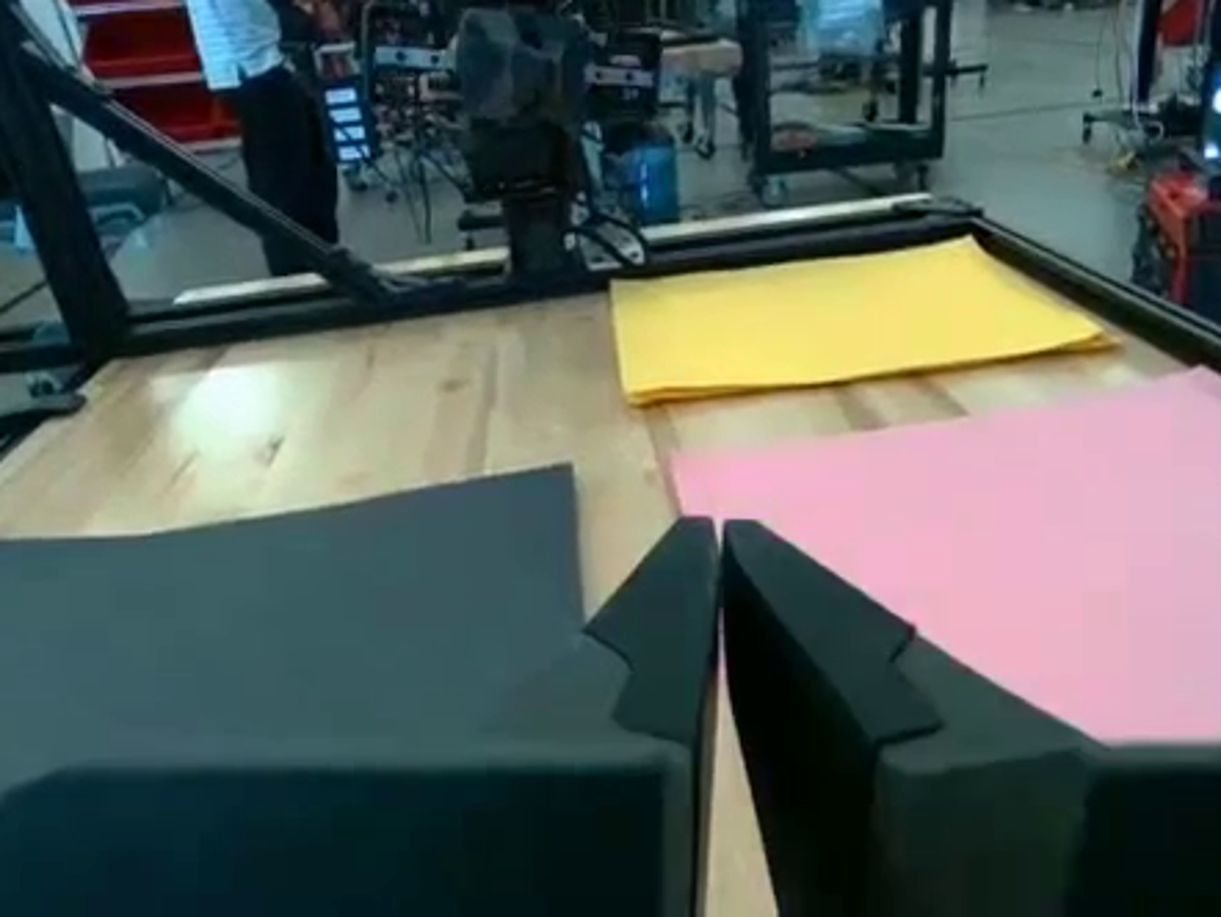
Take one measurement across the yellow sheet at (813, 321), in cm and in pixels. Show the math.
True span ≈ 31.0 cm
Edge pixels: (620, 346), (1045, 292)
Span in the image = √((1045 - 620)² + (346 - 292)²) = 428 px
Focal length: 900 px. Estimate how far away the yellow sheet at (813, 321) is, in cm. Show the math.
Depth = focal length · true span / span in the image = 900 · 31.0 / 428 = 65.2 cm
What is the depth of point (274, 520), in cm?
47.2
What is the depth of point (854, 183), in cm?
379.2
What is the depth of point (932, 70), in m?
3.814
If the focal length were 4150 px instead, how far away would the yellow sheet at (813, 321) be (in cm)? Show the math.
Depth = focal length · true span / span in the image = 4150 · 31.0 / 428 = 300.6 cm
